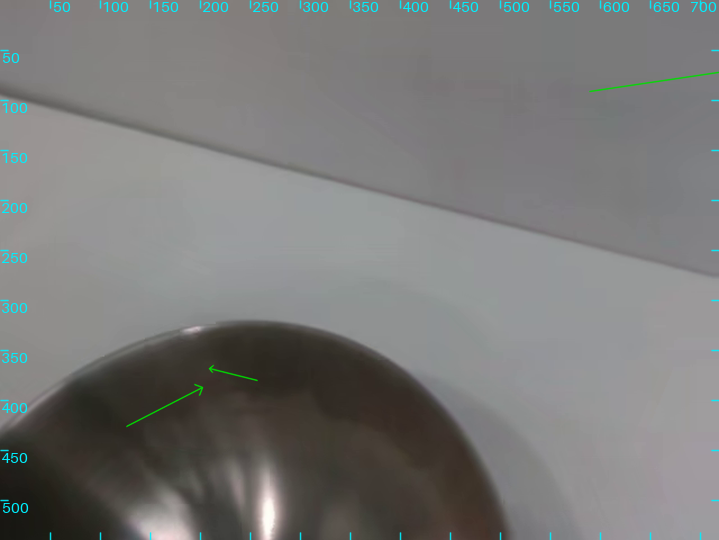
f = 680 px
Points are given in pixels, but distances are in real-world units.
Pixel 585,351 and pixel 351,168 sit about 179 mm from each other.
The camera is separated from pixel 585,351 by 355 mm.
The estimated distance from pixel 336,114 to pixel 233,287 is 117 mm.
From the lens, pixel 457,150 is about 386 mm away.
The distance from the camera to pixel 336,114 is 399 mm.
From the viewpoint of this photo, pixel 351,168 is 430 mm away.
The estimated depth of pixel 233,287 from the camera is 385 mm.
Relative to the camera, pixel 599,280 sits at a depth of 383 mm.
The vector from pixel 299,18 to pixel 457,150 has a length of 111 mm.
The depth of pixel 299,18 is 355 mm.
